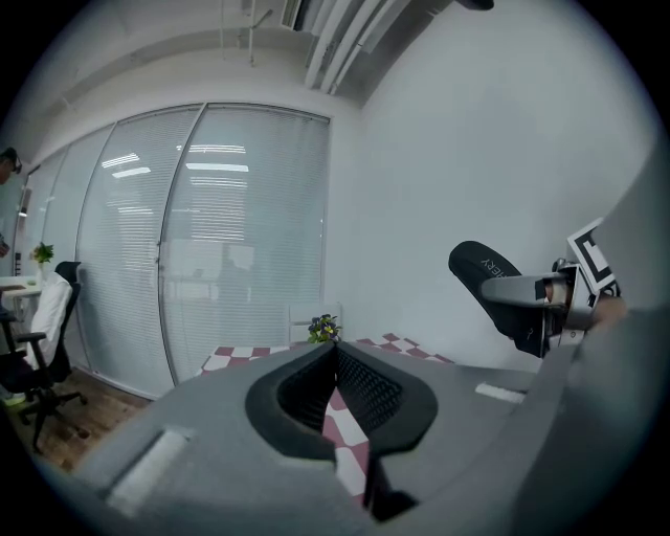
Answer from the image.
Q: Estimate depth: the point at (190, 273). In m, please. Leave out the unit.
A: 0.752
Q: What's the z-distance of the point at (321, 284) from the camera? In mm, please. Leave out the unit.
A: 1020
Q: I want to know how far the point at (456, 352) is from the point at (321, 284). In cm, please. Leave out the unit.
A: 80.1
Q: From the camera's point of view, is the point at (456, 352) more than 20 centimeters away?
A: yes
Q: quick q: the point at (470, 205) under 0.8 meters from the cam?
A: yes
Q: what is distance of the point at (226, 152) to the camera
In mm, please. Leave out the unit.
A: 810
